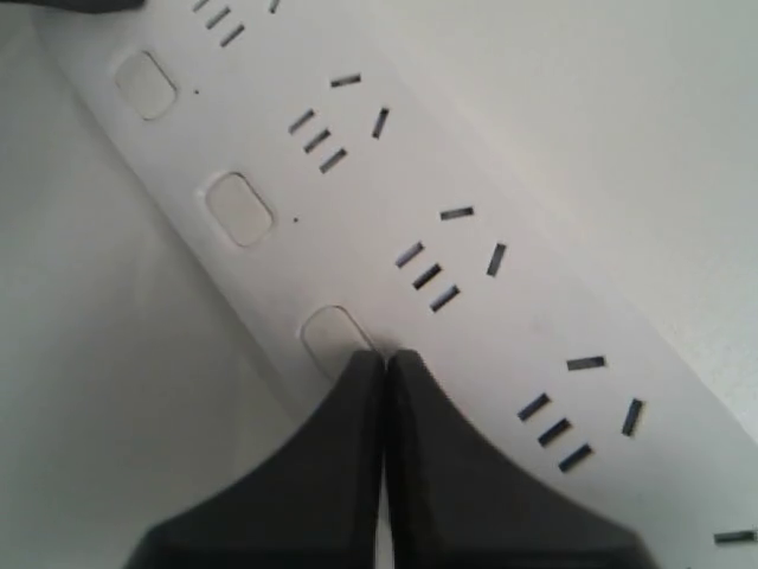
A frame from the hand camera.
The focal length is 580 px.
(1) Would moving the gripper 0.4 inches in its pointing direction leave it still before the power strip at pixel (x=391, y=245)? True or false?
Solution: true
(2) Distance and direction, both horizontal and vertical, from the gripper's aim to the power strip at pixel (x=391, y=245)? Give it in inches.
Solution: 0.1 inches right and 1.2 inches up in the gripper's frame.
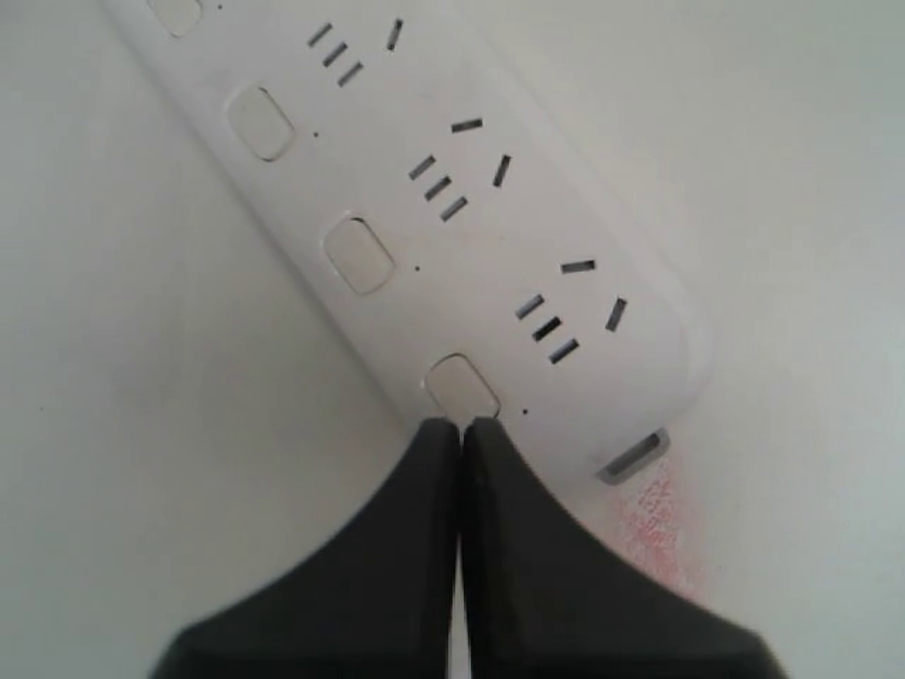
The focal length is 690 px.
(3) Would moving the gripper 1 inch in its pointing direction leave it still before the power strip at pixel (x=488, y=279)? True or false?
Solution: true
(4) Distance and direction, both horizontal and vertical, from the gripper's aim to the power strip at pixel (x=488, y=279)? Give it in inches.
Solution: 0.3 inches right and 1.0 inches up in the gripper's frame.
